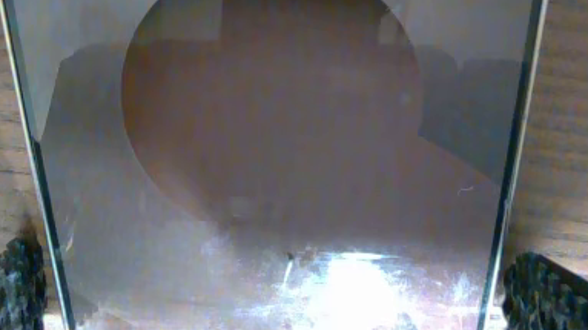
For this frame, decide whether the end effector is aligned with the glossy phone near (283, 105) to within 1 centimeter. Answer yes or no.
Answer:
No
